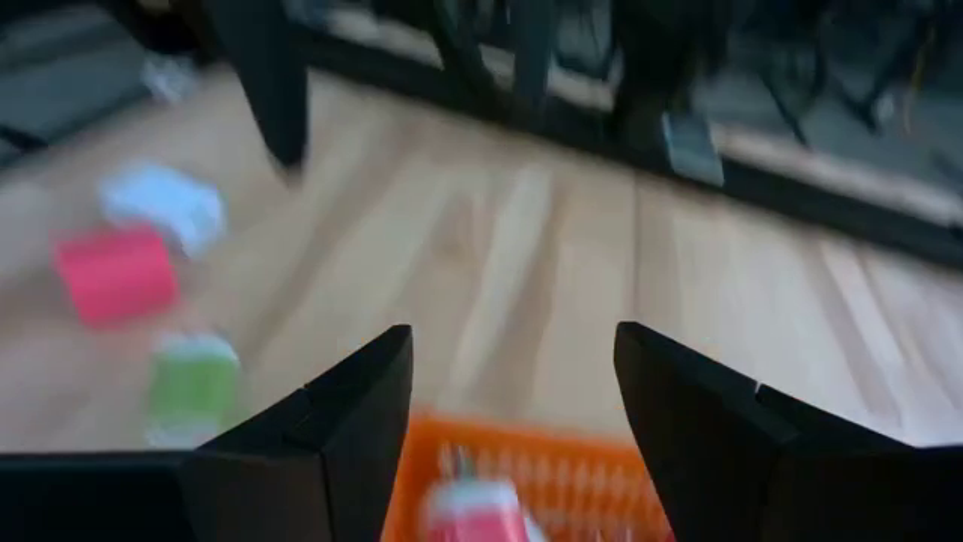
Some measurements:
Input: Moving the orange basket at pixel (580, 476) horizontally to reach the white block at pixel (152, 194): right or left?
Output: left
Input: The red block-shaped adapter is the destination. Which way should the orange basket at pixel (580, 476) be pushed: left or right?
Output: left
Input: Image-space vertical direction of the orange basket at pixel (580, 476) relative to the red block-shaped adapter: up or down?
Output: down
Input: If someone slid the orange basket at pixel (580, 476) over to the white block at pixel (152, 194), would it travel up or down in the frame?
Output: up
